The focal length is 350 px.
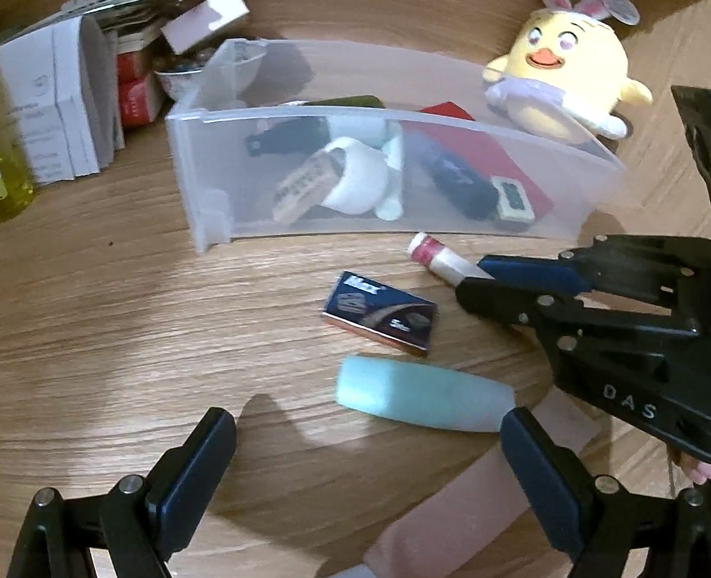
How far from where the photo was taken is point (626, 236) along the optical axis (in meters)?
0.141

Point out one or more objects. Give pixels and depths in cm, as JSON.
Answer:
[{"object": "pale cap", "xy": [426, 545], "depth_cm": 8.7}, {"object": "mint-green tube", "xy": [421, 398], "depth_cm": 12.3}]

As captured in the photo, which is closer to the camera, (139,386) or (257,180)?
(139,386)

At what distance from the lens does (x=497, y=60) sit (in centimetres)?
35.6

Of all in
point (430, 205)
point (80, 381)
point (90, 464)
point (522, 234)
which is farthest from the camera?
point (522, 234)

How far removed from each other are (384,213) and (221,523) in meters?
0.162

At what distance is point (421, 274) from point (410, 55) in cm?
19.4

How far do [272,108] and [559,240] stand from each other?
21.0cm

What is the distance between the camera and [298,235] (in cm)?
18.6

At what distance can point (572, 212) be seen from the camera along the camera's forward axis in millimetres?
198

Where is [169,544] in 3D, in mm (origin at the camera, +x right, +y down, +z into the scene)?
(-43, 56, 54)

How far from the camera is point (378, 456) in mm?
119

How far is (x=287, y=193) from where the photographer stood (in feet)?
0.522

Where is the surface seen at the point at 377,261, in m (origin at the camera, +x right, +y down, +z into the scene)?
(0.012, -0.014, 0.182)

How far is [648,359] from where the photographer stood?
80 millimetres

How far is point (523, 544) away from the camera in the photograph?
0.318 ft

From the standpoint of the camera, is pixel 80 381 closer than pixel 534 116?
Yes

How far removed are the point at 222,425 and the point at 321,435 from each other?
4.0 centimetres
